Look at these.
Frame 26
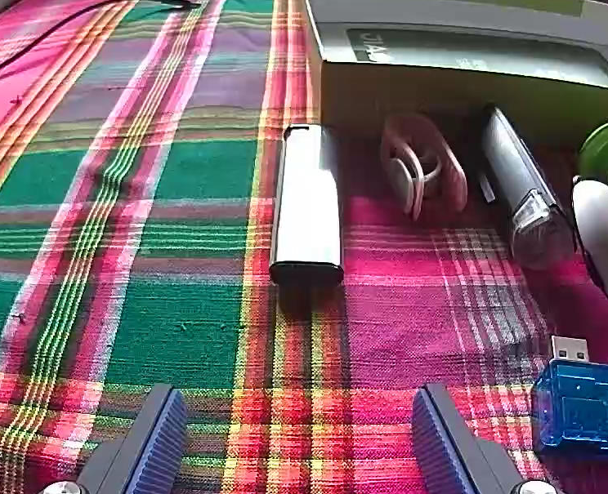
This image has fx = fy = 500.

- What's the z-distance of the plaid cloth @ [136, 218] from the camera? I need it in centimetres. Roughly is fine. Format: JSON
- {"result_cm": 17}
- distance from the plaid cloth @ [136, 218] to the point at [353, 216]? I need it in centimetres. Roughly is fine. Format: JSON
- {"result_cm": 8}
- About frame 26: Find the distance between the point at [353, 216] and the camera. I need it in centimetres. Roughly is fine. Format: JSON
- {"result_cm": 18}
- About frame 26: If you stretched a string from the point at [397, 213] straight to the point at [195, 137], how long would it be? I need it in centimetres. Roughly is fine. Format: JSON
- {"result_cm": 9}
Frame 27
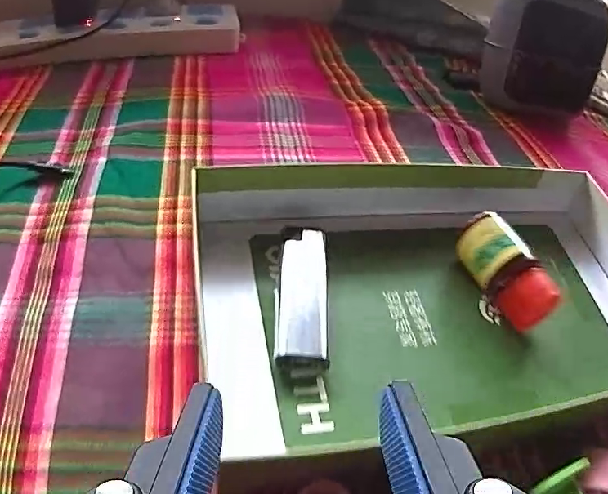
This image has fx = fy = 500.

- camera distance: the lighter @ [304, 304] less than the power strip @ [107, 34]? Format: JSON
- {"result": true}
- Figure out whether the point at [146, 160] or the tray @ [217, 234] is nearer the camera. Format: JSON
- {"result": "tray @ [217, 234]"}
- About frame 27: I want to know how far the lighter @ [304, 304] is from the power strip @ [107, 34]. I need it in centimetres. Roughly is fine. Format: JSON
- {"result_cm": 33}
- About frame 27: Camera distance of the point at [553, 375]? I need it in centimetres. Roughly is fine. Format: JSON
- {"result_cm": 21}
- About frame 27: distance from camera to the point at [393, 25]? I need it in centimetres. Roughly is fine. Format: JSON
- {"result_cm": 51}
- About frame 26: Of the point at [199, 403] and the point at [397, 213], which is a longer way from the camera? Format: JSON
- {"result": "point at [397, 213]"}
